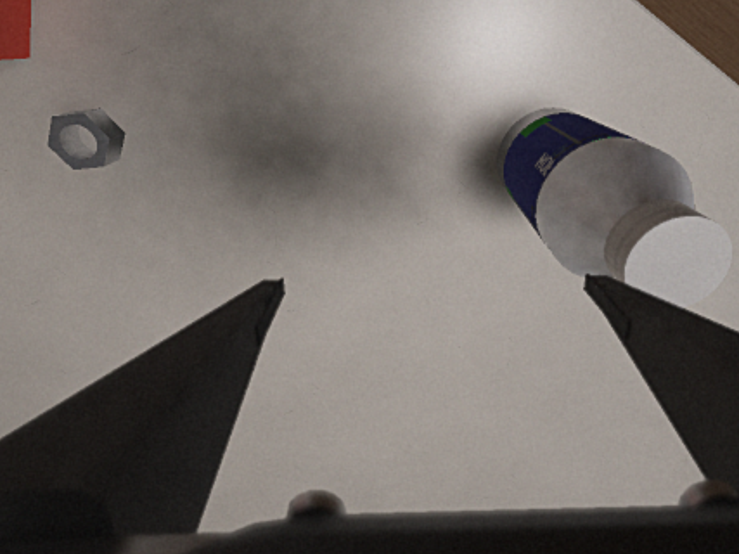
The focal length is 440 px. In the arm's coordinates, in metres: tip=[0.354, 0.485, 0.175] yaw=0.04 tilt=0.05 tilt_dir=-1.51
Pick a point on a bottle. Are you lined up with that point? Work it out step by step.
Bottle: pixel (611, 206)
Where the gripper would land: (413, 156)
Error right in the picture ~ 0.057 m
Error up in the picture ~ 0.010 m, ignoring height (the point only appears below the landing spot because of the viewpoint)
Picture right, in the arm's axes = (cos(yaw), sin(yaw)) = (cos(0.04), sin(0.04)) = (0.999, 0.040)
Picture up, in the arm's axes = (-sin(yaw), cos(yaw)) = (-0.040, 0.999)
Move = error right * picture right + error up * picture up = 0.057 * (0.999, 0.040) + 0.010 * (-0.040, 0.999) = (0.057, 0.012) m
Goal = tip + move = (0.354, 0.485) + (0.057, 0.012) = (0.411, 0.497) m
Length of the move = sqrt(0.057**2 + 0.012**2) = 0.058 m
Lined up (within 0.02 m)? 0.058 >= 0.02, so no
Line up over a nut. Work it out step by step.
Nut: pixel (73, 144)
Where the gripper would land: (413, 156)
Error right in the picture ~ -0.166 m
Error up in the picture ~ 0.010 m
Picture right, in the arm's axes = (cos(yaw), sin(yaw)) = (cos(0.04), sin(0.04)) = (0.999, 0.040)
Picture up, in the arm's axes = (-sin(yaw), cos(yaw)) = (-0.040, 0.999)
Move = error right * picture right + error up * picture up = -0.166 * (0.999, 0.040) + 0.010 * (-0.040, 0.999) = (-0.166, 0.003) m
Goal = tip + move = (0.354, 0.485) + (-0.166, 0.003) = (0.188, 0.488) m
Length of the move = sqrt((-0.166)**2 + 0.003**2) = 0.166 m
Lined up to begin with (within 0.02 m)? 0.166 >= 0.02, so no
